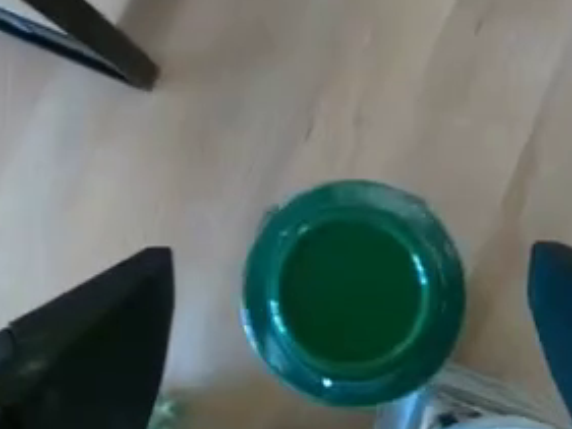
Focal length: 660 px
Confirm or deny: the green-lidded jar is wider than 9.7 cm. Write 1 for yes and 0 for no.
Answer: 0
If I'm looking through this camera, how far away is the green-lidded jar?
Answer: ~12.9 cm
